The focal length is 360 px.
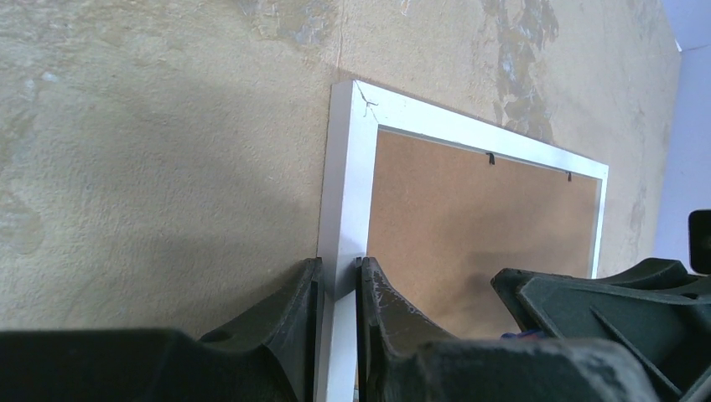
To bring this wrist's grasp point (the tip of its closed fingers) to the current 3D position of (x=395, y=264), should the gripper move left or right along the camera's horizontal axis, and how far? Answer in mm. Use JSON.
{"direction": "right", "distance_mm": 24}

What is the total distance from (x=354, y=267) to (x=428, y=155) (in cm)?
7.0

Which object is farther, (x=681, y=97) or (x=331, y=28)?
(x=681, y=97)

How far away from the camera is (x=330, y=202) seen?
0.490 feet

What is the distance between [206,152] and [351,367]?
10.8 cm

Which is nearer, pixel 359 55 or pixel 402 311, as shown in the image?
pixel 402 311

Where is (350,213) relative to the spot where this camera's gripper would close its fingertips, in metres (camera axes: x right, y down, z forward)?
(0.003, -0.021, 0.001)

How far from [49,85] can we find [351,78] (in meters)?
0.10

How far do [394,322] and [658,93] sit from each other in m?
0.66

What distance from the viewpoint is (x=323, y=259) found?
0.15 metres

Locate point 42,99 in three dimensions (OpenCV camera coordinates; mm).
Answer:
(-82, -27, 92)

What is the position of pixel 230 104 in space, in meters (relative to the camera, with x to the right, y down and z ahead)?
(-0.045, -0.034, 0.123)

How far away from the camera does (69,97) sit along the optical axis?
9.5cm

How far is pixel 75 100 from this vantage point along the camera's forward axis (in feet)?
0.32

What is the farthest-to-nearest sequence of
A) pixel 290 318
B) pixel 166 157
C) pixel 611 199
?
pixel 611 199 > pixel 166 157 > pixel 290 318

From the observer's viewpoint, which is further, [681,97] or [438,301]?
[681,97]

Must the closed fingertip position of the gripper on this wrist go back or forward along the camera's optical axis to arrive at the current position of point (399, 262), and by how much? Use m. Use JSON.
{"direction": "forward", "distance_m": 0.027}

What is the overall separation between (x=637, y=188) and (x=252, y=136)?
22.56 inches

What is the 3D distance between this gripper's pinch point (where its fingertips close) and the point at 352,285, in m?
0.01

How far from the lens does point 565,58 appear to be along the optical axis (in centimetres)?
30.0

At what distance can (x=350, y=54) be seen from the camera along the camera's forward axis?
154mm

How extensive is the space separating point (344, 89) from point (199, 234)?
78mm

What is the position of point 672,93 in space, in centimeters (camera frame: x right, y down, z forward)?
(52.4, -18.7, 59.9)

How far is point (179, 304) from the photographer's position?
11.9cm

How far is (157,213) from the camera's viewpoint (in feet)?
0.37

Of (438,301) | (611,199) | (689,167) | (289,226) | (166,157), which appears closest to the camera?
(166,157)

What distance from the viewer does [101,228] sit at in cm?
10.3
